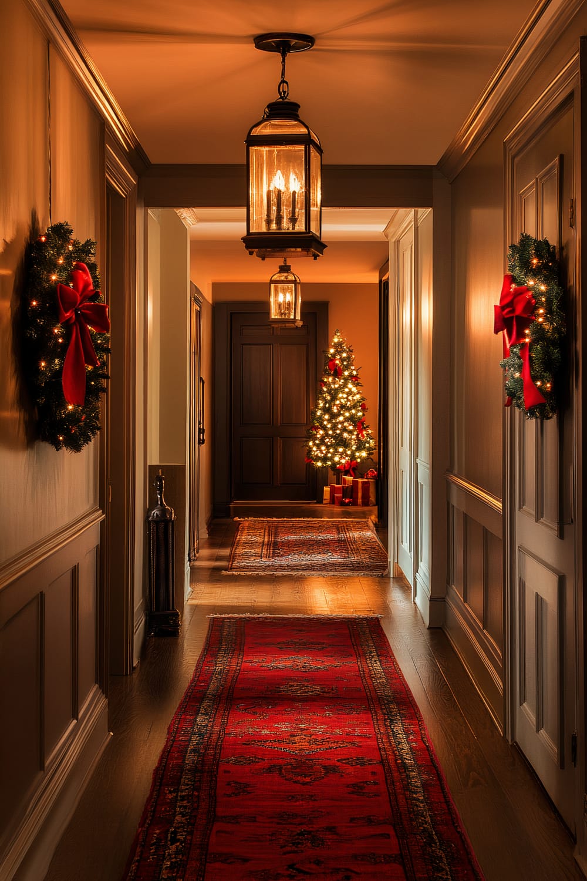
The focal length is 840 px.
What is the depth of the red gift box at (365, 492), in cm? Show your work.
Endpoints: (364, 478), (364, 506)
Real size ≈ 35.9 cm
Size in the image = 506 - 478 = 28 px
Distance from the camera = focal length · real size / size in the image = 840 · 35.9 / 28 = 1077.0 cm
